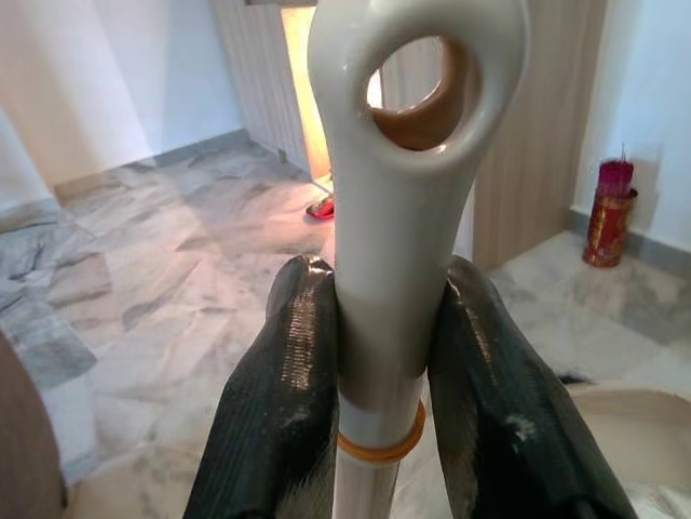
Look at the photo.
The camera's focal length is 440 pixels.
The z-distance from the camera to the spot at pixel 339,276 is 7.7 centimeters.
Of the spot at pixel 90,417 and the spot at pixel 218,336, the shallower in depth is the spot at pixel 90,417.
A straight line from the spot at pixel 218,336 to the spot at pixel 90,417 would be 34.8 centimeters long.
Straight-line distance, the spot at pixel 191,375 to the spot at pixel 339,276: 114.5 centimeters.
